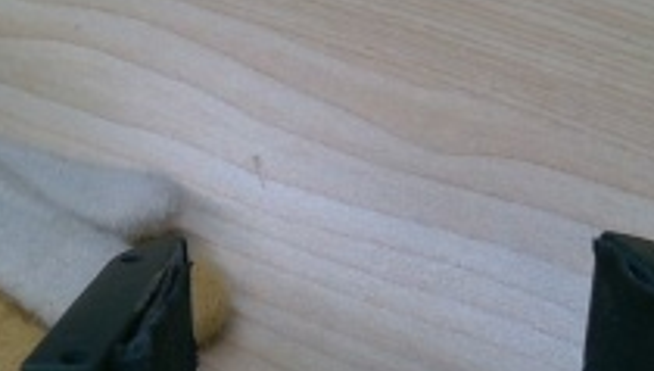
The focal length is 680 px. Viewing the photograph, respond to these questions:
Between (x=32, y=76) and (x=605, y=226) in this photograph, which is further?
(x=32, y=76)

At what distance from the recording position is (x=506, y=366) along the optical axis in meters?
0.13

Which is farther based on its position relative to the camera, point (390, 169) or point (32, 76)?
point (32, 76)

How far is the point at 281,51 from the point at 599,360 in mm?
116

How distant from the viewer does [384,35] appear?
178 mm

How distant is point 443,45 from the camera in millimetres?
174

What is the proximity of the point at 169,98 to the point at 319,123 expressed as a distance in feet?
0.13

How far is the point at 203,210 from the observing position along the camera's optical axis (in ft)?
0.51

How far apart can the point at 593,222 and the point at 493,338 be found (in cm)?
3.4

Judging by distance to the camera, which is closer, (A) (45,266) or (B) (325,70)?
(A) (45,266)

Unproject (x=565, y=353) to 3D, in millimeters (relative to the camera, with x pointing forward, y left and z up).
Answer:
(128, -46, -33)

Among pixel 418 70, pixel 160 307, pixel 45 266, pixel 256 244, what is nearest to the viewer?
pixel 160 307

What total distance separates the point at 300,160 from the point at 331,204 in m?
0.01

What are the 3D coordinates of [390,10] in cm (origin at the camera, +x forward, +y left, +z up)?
(18.3, -1.7, 4.6)

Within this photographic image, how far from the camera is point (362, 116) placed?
0.540ft

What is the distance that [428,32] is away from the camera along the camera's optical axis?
177 mm

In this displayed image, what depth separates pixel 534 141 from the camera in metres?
0.15

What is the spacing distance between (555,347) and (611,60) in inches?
2.96

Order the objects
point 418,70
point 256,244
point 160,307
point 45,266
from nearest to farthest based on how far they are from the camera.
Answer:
point 160,307 < point 45,266 < point 256,244 < point 418,70

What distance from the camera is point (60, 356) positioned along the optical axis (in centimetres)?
6.4

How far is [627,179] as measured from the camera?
0.15 meters

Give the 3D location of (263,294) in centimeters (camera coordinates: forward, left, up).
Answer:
(14.2, 1.3, -2.3)

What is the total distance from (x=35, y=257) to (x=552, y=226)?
104 millimetres
